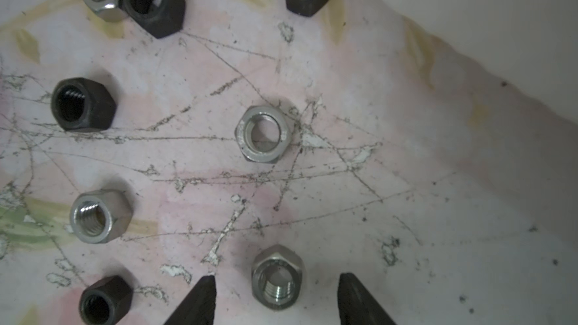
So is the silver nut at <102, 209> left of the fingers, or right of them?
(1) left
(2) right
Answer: (1)
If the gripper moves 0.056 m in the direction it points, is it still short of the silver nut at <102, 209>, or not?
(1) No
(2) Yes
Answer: (1)
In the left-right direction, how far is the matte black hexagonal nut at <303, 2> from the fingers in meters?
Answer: Right by 0.011 m
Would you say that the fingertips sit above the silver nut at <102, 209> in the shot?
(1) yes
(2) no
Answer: (2)
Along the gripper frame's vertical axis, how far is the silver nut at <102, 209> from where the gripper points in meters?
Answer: Up by 0.016 m
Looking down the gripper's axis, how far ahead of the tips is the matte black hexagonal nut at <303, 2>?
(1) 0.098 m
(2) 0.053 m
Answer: (2)
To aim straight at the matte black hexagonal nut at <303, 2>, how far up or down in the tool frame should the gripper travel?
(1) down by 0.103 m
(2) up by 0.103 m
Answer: (2)
